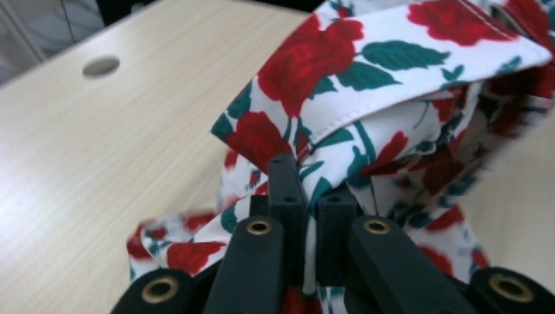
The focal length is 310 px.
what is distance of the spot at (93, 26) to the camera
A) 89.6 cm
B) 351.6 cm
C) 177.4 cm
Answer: C
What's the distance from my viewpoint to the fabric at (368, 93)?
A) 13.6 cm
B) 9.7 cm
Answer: B
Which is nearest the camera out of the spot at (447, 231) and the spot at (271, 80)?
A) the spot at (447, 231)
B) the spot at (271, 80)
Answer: B
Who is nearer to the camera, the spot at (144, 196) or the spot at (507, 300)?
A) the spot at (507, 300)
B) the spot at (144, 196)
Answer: A
